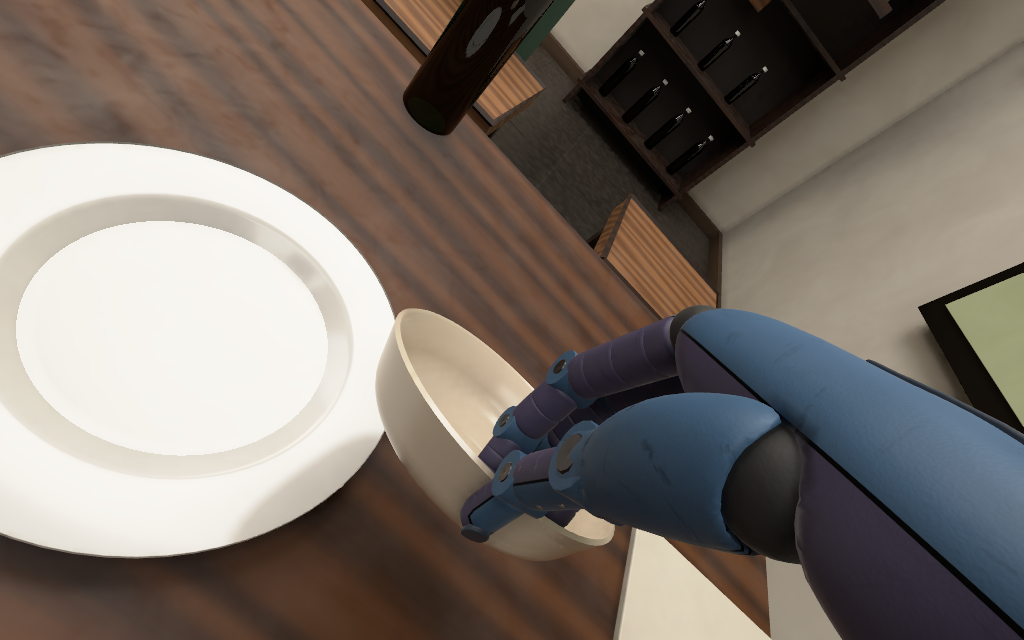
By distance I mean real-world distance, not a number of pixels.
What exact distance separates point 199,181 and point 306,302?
0.349ft

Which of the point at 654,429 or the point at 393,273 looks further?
the point at 393,273

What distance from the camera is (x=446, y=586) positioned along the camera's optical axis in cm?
32.4

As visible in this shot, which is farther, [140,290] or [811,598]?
[811,598]

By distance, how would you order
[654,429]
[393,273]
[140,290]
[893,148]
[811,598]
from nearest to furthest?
[654,429]
[140,290]
[393,273]
[811,598]
[893,148]

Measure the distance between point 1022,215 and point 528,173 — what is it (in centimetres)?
194.4

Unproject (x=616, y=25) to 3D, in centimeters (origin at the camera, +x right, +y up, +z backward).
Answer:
(70.4, 198.4, -326.2)

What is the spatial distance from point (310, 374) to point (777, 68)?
351.0cm

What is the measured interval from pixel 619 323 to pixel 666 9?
310.8 cm

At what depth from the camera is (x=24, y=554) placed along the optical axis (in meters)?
0.211

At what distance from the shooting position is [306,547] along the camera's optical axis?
0.925ft

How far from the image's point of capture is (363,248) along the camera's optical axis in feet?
1.375

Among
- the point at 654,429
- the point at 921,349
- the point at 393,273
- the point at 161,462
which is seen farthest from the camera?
the point at 921,349

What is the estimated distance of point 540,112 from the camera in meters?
2.847

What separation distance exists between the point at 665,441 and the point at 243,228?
34.7 cm

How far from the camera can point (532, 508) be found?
0.152m

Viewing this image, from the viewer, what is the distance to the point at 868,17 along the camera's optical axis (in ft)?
8.775

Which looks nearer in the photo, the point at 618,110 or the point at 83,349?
the point at 83,349

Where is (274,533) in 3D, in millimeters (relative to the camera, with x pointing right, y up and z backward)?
(-135, -121, -275)

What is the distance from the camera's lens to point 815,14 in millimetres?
2743

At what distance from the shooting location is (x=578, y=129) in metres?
3.115

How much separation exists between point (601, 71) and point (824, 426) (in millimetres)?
3668

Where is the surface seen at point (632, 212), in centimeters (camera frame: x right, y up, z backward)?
(29.8, 26.6, -119.9)
